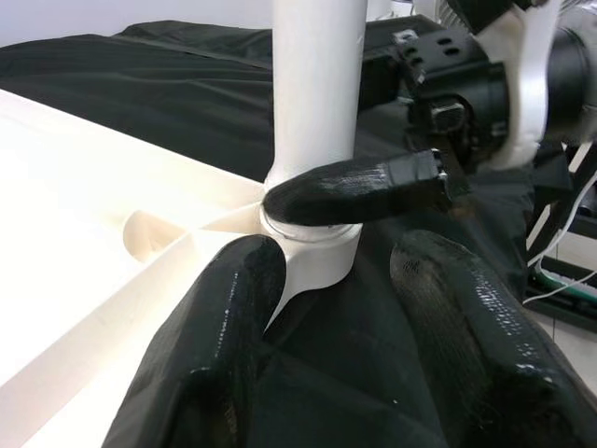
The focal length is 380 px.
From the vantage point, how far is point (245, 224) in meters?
0.19

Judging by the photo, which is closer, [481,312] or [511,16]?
[481,312]

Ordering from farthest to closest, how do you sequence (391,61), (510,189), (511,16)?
(510,189), (391,61), (511,16)

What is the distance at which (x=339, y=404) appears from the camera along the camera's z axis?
180 millimetres

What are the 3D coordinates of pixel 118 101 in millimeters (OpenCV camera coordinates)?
(-201, -133, 410)

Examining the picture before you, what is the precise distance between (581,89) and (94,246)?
0.826ft

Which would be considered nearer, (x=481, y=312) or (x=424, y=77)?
(x=481, y=312)

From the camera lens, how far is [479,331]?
0.06 m

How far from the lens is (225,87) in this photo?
17.76 inches

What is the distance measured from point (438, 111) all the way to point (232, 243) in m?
0.10

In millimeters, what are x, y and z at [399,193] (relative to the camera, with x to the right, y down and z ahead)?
(36, -11, 142)

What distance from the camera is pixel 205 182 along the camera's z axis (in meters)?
0.22

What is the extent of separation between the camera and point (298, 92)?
15.2 centimetres

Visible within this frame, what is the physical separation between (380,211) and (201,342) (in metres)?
0.10

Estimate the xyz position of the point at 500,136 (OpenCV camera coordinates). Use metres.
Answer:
(0.080, -0.035, 0.152)

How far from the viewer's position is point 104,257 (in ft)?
0.71

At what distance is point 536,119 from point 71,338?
0.19 meters

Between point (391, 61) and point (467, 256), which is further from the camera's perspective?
point (391, 61)

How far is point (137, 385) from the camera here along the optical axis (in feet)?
0.20

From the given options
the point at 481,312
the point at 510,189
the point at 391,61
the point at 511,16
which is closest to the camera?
the point at 481,312

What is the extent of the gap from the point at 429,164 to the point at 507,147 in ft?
0.13

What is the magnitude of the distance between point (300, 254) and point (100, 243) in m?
0.12

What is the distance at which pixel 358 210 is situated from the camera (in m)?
0.15
